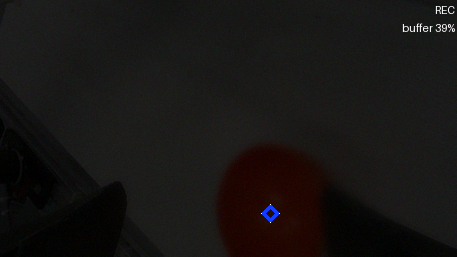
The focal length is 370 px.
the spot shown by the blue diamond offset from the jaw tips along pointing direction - 0.084 meters
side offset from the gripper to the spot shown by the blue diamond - right 0.035 meters
